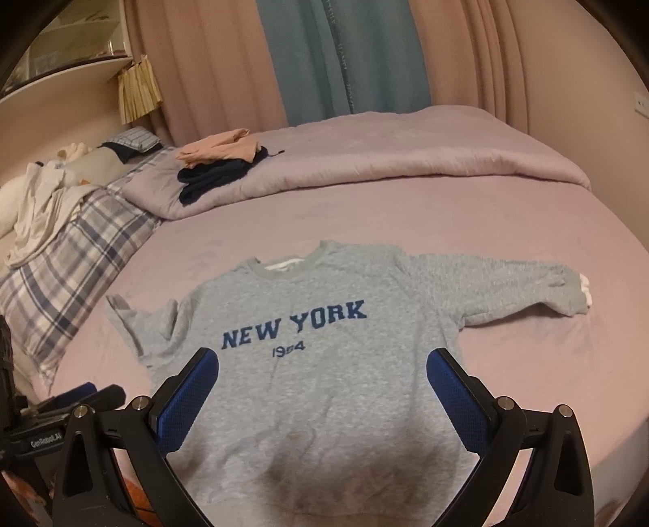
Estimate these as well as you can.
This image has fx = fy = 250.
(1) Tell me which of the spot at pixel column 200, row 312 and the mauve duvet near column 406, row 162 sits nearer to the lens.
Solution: Between the spot at pixel column 200, row 312 and the mauve duvet near column 406, row 162, the one that comes first in depth is the spot at pixel column 200, row 312.
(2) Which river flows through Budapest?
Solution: The Danube
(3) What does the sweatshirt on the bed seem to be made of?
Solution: Soft knit fabric, likely cotton
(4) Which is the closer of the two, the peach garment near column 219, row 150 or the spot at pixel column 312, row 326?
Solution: Between the spot at pixel column 312, row 326 and the peach garment near column 219, row 150, the nearer to the camera turns out to be the spot at pixel column 312, row 326.
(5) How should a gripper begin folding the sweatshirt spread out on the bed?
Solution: Pinch the end of a sleeve gently and fold it inward across the body, keeping the fabric flat.
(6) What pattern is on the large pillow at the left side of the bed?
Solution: It has a plaid pattern of dark and light crossing lines.
